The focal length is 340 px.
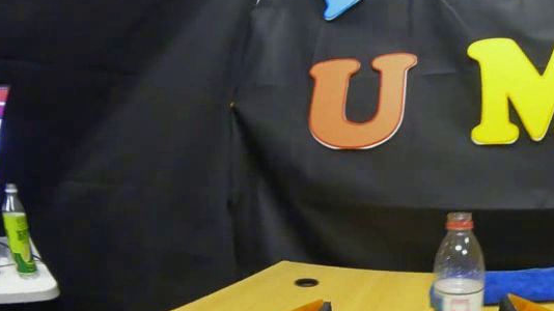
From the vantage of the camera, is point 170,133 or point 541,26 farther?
point 170,133

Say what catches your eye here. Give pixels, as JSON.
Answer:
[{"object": "water bottle", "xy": [459, 288]}]

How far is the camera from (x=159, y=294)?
0.804m

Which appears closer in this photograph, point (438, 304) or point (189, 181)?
point (438, 304)

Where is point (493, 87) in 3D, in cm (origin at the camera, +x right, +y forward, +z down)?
(46.0, 59.2, -18.1)

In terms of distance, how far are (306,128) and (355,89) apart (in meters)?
0.174

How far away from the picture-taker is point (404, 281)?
615 mm

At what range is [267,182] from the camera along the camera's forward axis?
958 mm

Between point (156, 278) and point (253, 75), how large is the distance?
71.6 centimetres

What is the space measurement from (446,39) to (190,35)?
2.396ft

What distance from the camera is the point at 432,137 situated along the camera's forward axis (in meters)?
0.671

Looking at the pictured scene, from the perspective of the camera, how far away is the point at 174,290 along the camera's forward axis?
0.834 meters

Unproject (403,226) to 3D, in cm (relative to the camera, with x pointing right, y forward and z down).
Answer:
(27.8, 68.8, 18.6)

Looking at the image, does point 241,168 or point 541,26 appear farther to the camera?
point 241,168

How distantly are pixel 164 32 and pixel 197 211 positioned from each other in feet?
1.884

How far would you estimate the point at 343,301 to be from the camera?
55.2 cm

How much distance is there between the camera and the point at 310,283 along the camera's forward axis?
66.5 cm

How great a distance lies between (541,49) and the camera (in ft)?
1.723
